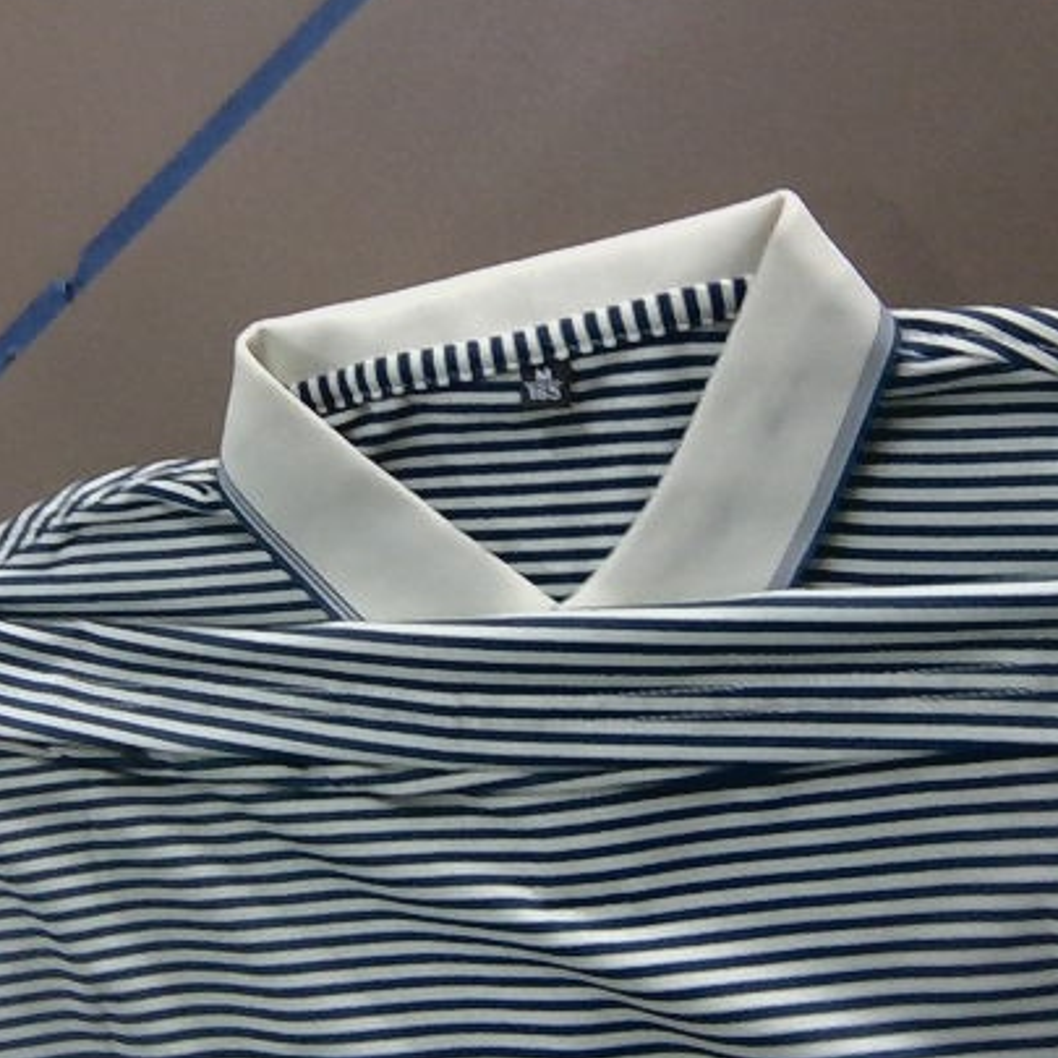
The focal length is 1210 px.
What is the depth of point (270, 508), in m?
0.35
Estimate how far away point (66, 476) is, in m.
0.38
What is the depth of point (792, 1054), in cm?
30.0
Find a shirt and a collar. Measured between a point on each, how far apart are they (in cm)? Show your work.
Shirt: pixel (667, 662), depth ≈ 31.3 cm
Collar: pixel (735, 510), depth ≈ 31.4 cm
Offset across the image ≈ 4.3 cm
Depth offset = 31.4 - 31.3 = 0.1 cm
Straight-line distance = √(offset across the image² + depth offset²) = √(4.3² + 0.1²) = 4.3 cm
